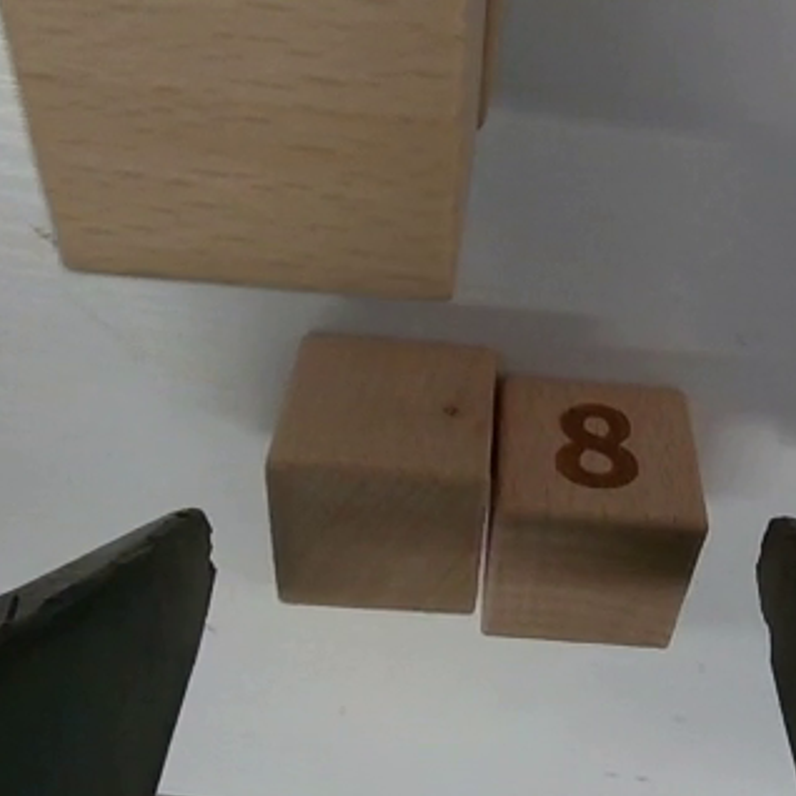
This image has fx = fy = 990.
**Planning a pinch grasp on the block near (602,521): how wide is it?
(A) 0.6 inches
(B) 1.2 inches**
B

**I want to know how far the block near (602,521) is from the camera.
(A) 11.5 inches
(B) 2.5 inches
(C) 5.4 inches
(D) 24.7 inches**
C

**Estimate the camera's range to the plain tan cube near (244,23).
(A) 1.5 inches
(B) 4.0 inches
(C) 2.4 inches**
C

